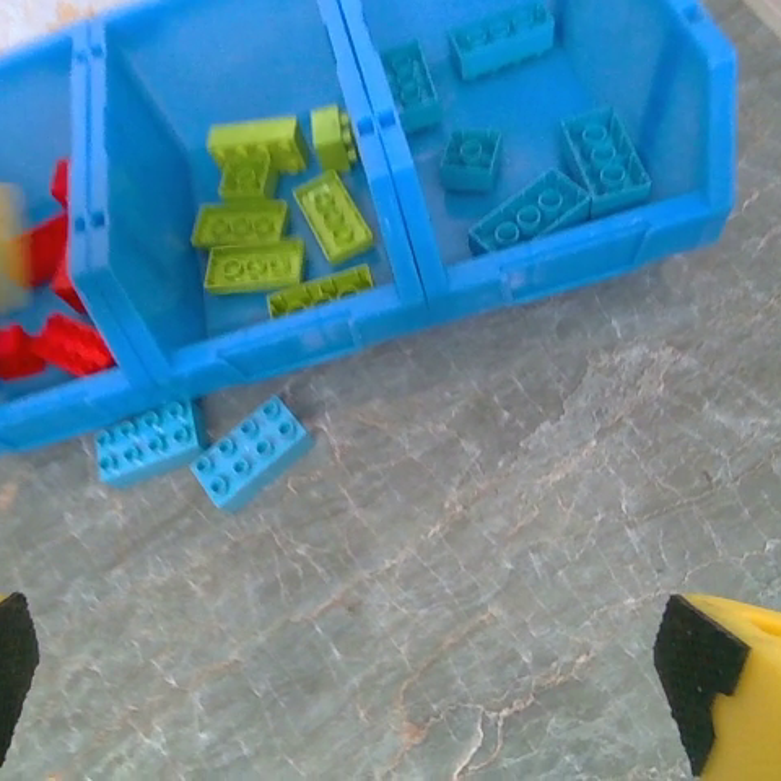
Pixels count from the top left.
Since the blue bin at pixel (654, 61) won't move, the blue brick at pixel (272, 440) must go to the right in the image to meet it.
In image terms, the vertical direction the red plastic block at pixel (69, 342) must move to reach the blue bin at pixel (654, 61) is up.
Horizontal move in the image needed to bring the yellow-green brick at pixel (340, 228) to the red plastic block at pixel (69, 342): left.
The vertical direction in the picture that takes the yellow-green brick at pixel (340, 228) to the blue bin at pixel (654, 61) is up.
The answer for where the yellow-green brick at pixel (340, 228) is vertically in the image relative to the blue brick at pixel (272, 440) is up.
